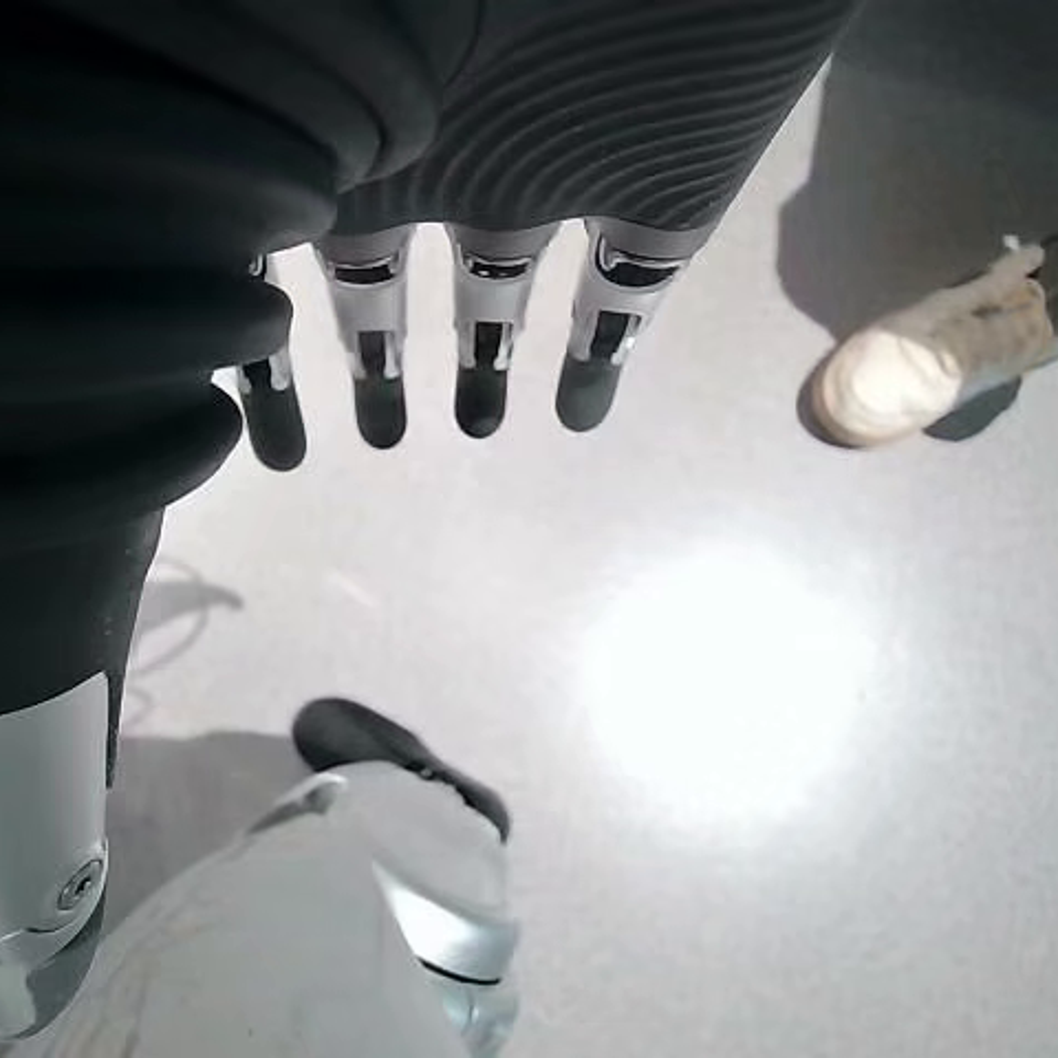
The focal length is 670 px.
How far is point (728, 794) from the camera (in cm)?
54.1
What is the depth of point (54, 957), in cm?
7.1
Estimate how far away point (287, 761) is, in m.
0.574
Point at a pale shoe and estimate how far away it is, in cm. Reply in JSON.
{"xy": [915, 366], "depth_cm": 53.1}
